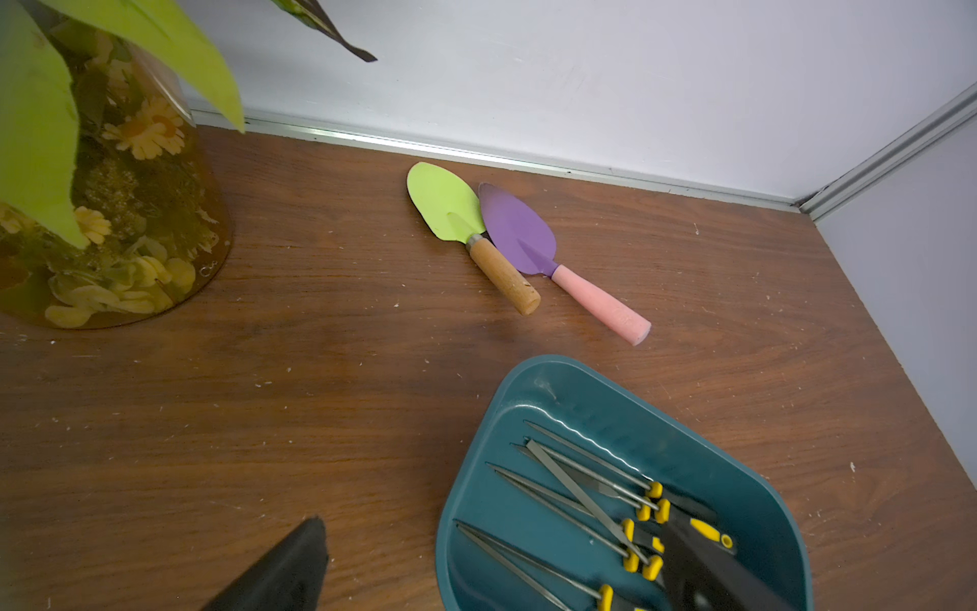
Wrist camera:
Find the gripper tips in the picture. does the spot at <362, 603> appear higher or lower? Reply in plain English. In the picture, the spot at <362, 603> appears lower than the gripper tips.
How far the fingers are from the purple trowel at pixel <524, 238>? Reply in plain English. Straight-line range from the fingertips to the purple trowel at pixel <524, 238>: 30 cm.
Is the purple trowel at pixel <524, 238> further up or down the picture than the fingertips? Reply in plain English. In the picture, the purple trowel at pixel <524, 238> appears further up.
